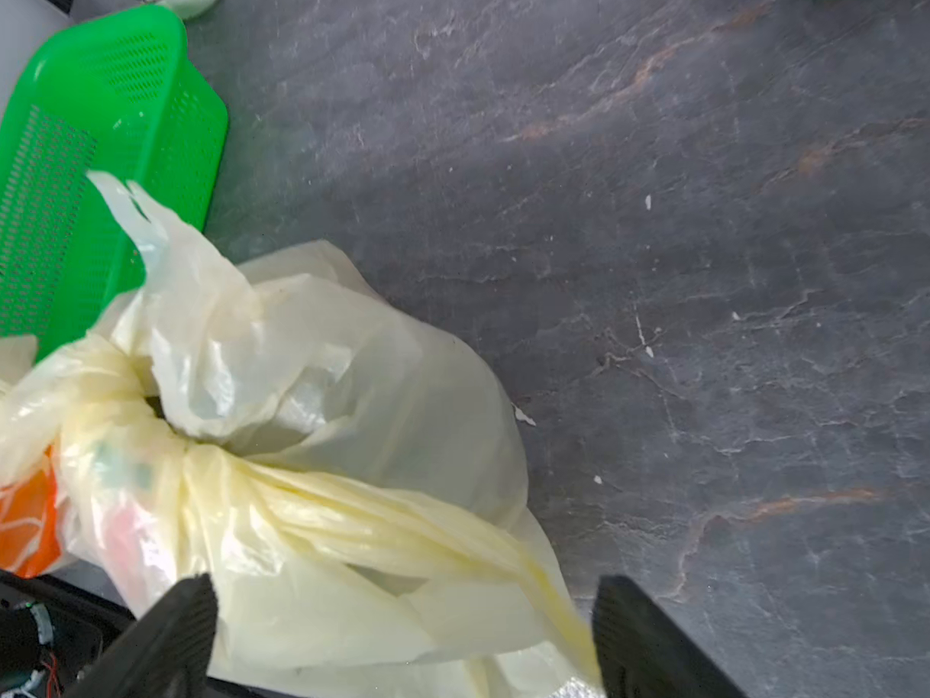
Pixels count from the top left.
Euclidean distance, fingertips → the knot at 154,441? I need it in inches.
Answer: 3.6
